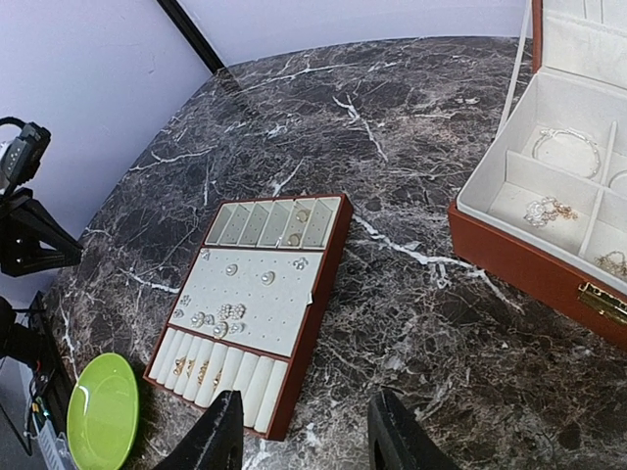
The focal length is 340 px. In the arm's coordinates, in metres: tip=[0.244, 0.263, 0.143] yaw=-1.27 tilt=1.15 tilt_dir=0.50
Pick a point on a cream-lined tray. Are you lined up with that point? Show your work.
Cream-lined tray: at (240, 332)
Going straight down, the gripper lands at: (393, 429)
Gap right in the image ≈ -0.111 m
Gap up in the image ≈ 0.084 m
Image right, in the arm's axes = (cos(yaw), sin(yaw)) = (cos(-1.27), sin(-1.27)) = (0.296, -0.955)
Image up, in the arm's axes = (-sin(yaw), cos(yaw)) = (0.955, 0.296)
Move = gap right × image right + gap up × image up = -0.111 × (0.296, -0.955) + 0.084 × (0.955, 0.296) = (0.047, 0.131) m
Goal = tip + move = (0.244, 0.263) + (0.047, 0.131) = (0.291, 0.394) m
Distance to move = √(0.047² + 0.131²) = 0.139 m
Lined up (within 0.02 m)? 0.139 ≥ 0.02, so no
